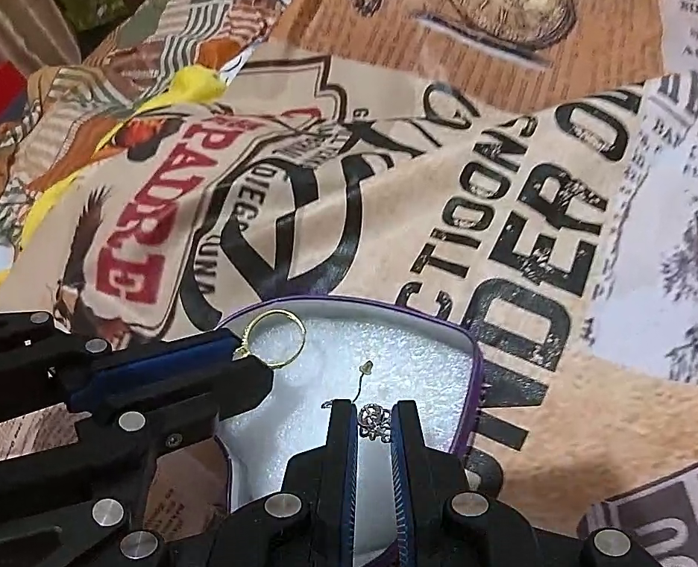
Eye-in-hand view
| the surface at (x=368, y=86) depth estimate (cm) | 34 |
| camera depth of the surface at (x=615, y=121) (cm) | 19 |
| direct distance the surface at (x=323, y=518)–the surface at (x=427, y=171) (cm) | 16 |
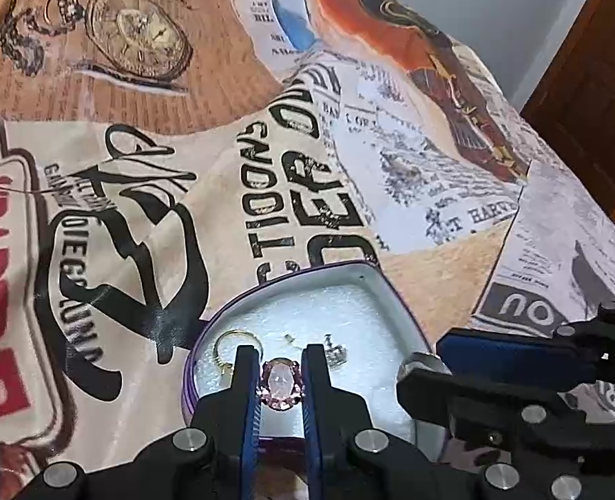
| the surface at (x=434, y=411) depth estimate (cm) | 12 |
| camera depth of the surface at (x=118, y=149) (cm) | 31 |
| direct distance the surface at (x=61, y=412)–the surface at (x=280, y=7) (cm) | 61 |
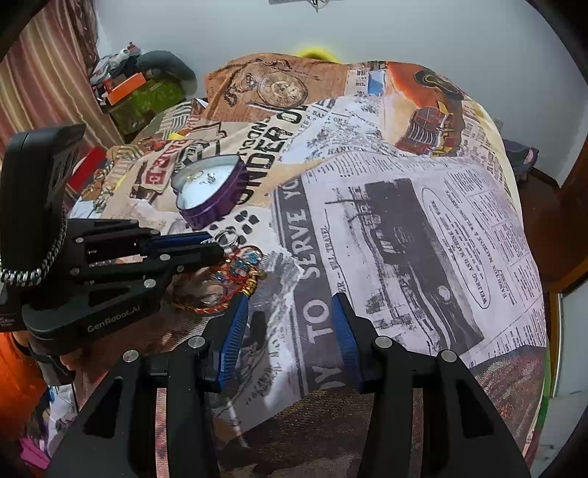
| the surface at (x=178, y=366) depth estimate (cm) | 6 |
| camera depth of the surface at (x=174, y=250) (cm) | 14 |
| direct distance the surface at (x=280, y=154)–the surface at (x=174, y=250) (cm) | 21 |
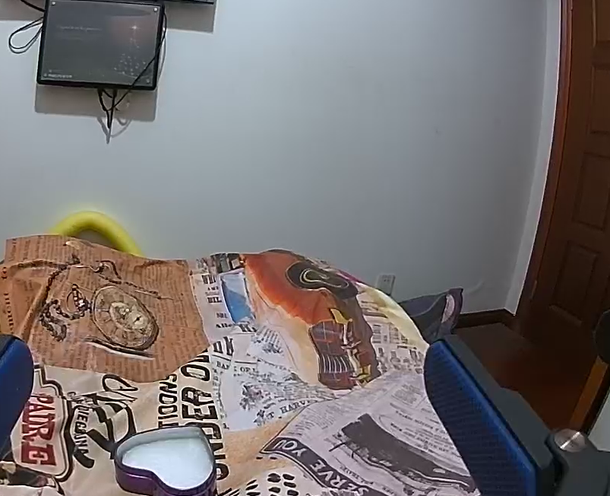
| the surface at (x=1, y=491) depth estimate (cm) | 33 |
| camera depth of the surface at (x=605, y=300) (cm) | 176 |
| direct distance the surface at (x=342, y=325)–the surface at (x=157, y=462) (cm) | 50 |
